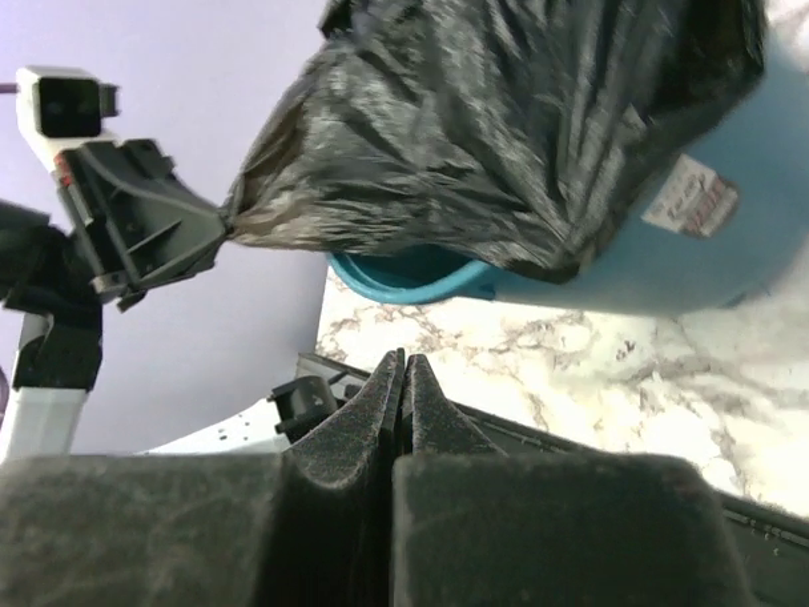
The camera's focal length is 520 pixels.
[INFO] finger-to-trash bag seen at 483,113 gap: 96 mm
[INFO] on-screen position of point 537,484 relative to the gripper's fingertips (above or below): below
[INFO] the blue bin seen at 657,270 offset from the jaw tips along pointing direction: 97 mm
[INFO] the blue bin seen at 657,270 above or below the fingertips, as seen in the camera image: above
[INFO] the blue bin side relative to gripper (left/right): right
